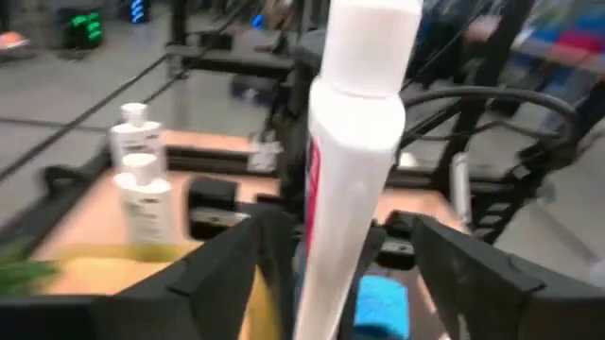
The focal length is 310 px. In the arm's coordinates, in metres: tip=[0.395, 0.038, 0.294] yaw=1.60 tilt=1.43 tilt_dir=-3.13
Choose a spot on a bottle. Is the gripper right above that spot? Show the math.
Bottle: at (352, 161)
Where the gripper would land: (333, 226)
Error right in the image ~ 0.000 m
Error up in the image ~ -0.004 m
Image right, in the arm's axes = (cos(yaw), sin(yaw)) = (cos(1.60), sin(1.60)) = (-0.029, 1.000)
Image up, in the arm's axes = (-sin(yaw), cos(yaw)) = (-1.000, -0.029)
Move = error right * image right + error up * image up = 0.000 * (-0.029, 1.000) + (-0.004) * (-1.000, -0.029) = (0.004, 0.000) m
Goal = tip + move = (0.395, 0.038) + (0.004, 0.000) = (0.399, 0.038) m
Distance to move = sqrt(0.004**2 + 0.000**2) = 0.004 m
Lined up (within 0.02 m)? 0.004 < 0.02, so yes
